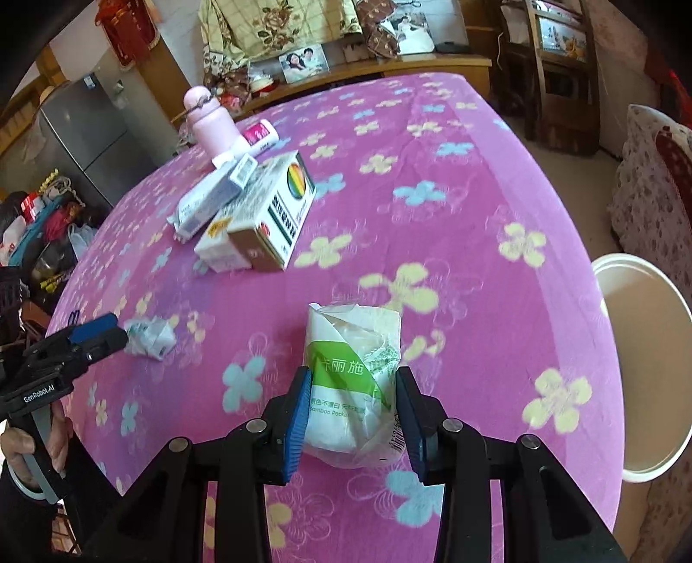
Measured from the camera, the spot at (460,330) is 5.4 inches away.
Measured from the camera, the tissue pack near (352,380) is 4.1 inches away.
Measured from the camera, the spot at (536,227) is 6.1 inches away.
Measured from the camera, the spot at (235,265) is 8.4 inches away.
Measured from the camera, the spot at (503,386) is 4.6 inches away.
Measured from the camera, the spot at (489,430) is 4.2 inches away.
